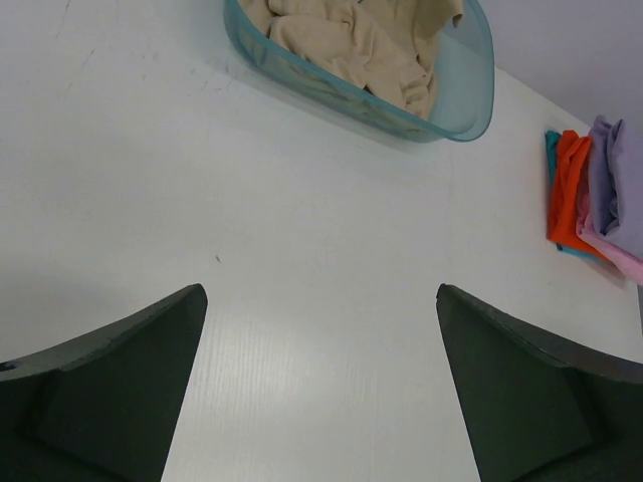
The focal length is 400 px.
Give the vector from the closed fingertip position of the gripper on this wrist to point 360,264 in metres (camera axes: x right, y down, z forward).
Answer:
(0.042, 0.002, 0.295)

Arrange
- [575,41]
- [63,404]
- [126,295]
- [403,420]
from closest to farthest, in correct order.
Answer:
[63,404], [126,295], [403,420], [575,41]

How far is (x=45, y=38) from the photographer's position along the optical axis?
1.105 feet

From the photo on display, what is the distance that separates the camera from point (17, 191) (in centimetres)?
30.4

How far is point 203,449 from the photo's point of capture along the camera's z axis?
1.084ft

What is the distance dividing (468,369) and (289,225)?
309 mm

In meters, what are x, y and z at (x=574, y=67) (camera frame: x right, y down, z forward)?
(0.424, -0.305, 0.661)

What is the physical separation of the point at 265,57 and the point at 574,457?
0.397 m

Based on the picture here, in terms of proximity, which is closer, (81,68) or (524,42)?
(81,68)

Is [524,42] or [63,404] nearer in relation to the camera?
[63,404]

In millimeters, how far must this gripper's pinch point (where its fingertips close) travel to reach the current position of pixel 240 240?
247

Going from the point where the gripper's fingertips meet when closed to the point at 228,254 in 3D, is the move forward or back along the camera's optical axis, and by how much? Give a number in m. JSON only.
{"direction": "forward", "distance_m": 0.224}

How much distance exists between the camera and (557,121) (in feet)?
2.366

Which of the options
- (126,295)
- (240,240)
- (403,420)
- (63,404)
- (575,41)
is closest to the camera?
(63,404)

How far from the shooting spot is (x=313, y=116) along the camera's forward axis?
0.454 metres

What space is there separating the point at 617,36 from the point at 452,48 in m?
0.277

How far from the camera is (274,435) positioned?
1.186ft

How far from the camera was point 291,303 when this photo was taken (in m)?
0.395

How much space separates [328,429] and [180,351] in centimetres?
30.5

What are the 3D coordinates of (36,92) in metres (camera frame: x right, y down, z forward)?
(-0.239, -0.129, 0.325)

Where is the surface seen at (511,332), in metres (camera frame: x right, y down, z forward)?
(0.046, 0.021, 0.095)

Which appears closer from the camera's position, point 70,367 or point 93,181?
point 70,367

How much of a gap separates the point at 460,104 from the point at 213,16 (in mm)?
326

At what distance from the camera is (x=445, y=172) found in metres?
0.545

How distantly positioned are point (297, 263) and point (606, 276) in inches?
24.07

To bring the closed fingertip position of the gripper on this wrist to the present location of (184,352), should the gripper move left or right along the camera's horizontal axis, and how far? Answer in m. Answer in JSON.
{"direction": "left", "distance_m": 0.044}

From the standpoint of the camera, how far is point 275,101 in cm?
43.4
